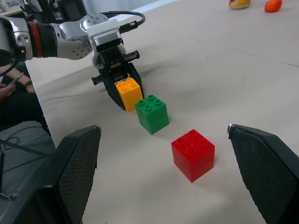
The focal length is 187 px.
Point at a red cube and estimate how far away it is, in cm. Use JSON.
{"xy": [193, 154], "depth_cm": 16.8}
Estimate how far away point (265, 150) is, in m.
0.070
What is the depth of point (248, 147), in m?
0.081
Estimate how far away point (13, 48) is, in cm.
28.3
